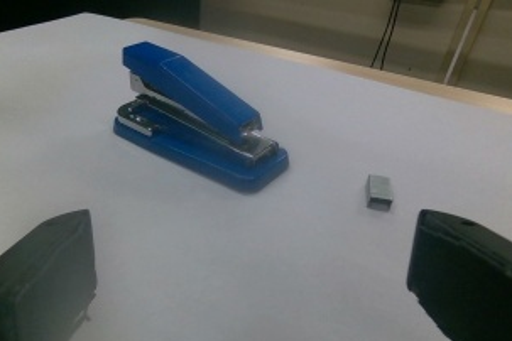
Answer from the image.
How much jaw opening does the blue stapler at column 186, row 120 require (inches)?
2.3 inches
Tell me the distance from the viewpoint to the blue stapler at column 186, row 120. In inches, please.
9.8 inches
